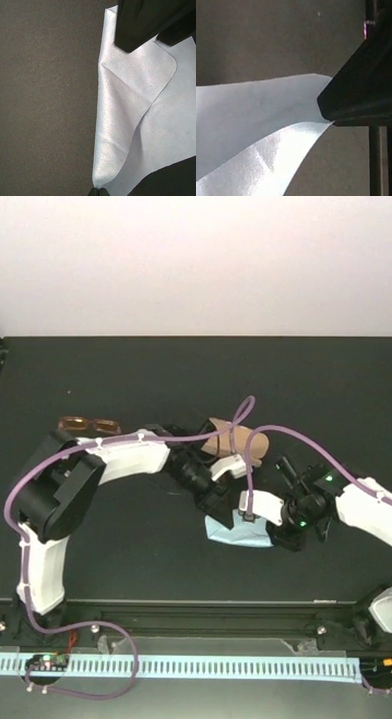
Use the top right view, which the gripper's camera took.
In the real scene, the spot at column 266, row 37 and the spot at column 228, row 53 are separated by 32 mm, point to point.
A string stretched from the spot at column 260, row 49 to the spot at column 390, row 110 would measure 99 mm.
For the spot at column 341, row 23 versus the spot at column 228, row 53, closer to the camera is the spot at column 228, row 53.
Out of the spot at column 260, row 49 and the spot at column 390, row 110, closest to the camera is the spot at column 390, row 110.
The camera is separated from the spot at column 266, row 37 by 220 mm.
From the lens, the spot at column 256, row 70 is about 207 mm away.
